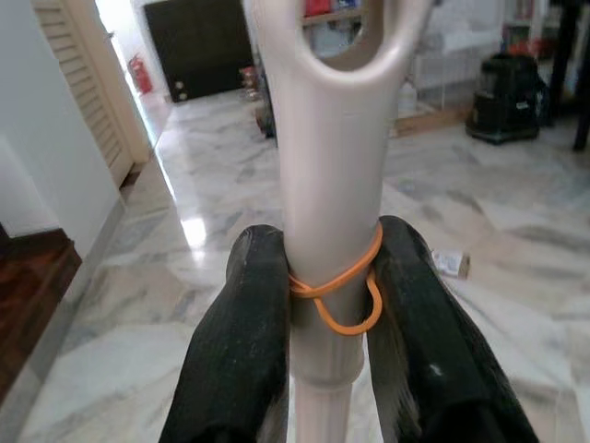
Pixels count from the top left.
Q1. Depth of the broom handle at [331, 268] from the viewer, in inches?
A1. Approximately 3.0 in

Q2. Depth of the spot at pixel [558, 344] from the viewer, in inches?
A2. Approximately 36.1 in

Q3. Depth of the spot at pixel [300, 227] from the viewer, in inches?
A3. Approximately 2.9 in

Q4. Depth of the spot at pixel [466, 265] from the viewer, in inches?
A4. Approximately 45.1 in

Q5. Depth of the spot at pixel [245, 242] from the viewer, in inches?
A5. Approximately 3.2 in

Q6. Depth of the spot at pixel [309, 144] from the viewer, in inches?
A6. Approximately 2.5 in

